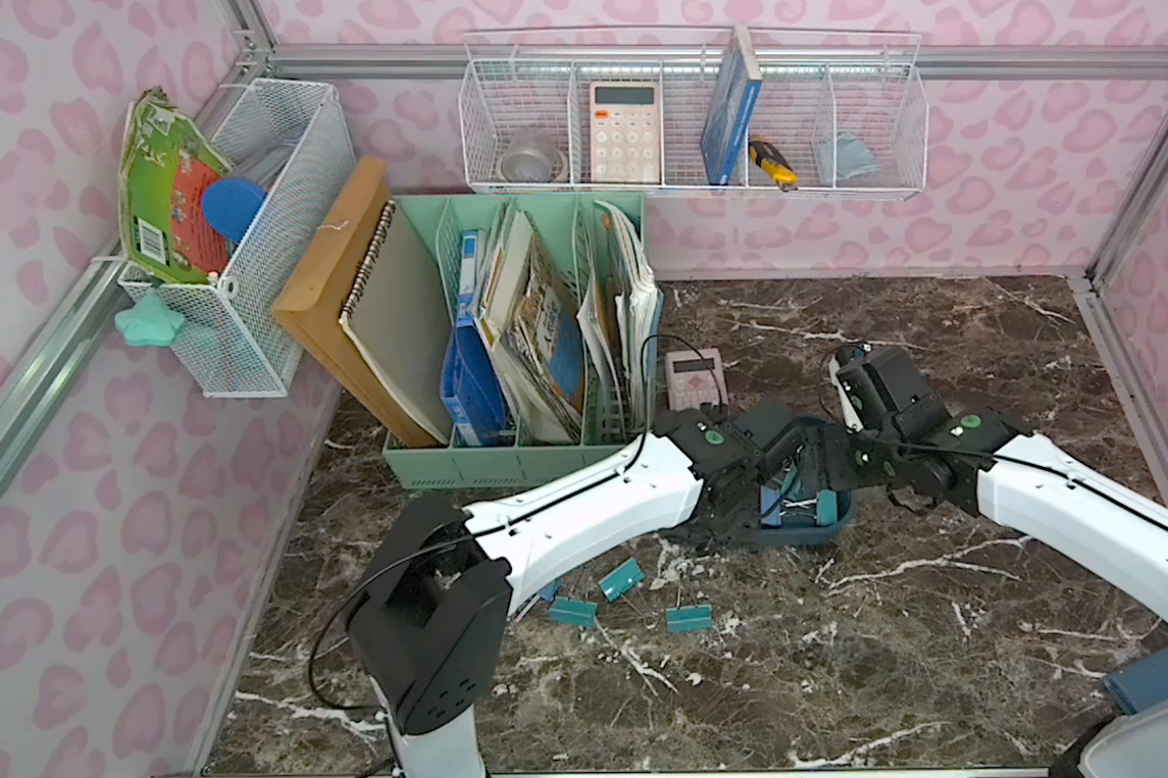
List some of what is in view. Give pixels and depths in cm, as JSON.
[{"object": "blue round disc", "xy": [230, 205], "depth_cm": 77.1}, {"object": "yellow black small tool", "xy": [779, 171], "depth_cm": 94.1}, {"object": "white orange calculator", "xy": [625, 116], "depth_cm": 95.5}, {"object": "grey spiral notebook", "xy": [401, 327], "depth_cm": 86.6}, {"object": "blue book in basket", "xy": [738, 86], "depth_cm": 86.9}, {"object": "mint star hook", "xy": [150, 320], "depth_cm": 64.0}]
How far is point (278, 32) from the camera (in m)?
0.953
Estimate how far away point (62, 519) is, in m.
0.685
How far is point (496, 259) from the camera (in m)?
0.890
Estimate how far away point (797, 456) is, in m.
0.705
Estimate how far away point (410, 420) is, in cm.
95.4
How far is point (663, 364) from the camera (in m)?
1.111
